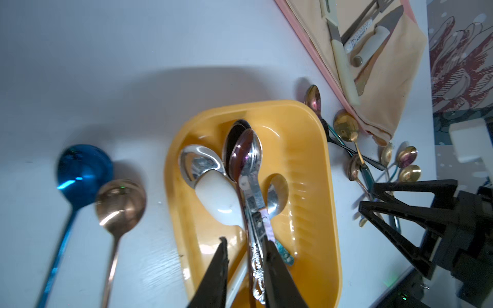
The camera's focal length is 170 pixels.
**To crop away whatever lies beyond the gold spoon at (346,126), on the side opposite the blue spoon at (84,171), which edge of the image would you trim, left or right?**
right

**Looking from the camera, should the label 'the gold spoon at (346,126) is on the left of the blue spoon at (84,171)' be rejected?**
yes

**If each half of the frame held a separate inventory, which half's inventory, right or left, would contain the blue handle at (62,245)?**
left

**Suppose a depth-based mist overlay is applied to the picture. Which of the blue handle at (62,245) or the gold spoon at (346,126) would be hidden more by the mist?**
the gold spoon

